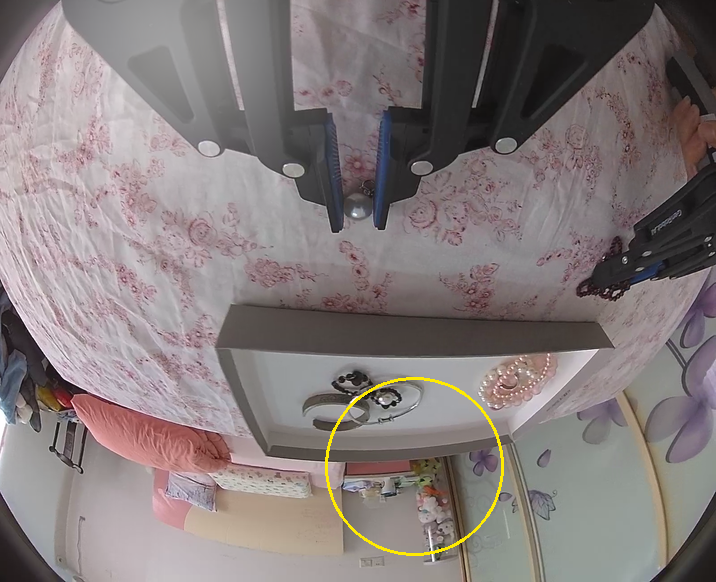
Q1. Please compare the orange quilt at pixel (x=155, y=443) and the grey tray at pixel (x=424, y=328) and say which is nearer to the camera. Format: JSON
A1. {"result": "grey tray"}

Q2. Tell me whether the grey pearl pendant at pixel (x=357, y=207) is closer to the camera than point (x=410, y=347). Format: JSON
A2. {"result": true}

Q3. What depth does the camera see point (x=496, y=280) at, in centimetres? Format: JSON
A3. {"result_cm": 15.9}

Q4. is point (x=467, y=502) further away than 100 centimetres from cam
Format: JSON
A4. {"result": true}

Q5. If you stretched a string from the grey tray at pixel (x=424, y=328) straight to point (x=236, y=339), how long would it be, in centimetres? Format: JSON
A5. {"result_cm": 10.9}

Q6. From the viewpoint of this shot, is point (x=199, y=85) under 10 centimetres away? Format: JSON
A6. {"result": true}

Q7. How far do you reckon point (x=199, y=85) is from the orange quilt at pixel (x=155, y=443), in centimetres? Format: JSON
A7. {"result_cm": 118.0}

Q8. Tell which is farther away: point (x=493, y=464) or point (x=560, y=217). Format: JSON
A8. {"result": "point (x=493, y=464)"}

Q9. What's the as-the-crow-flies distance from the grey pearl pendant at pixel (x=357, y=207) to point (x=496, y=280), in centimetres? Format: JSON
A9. {"result_cm": 10.1}

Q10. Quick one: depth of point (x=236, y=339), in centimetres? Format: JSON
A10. {"result_cm": 13.8}

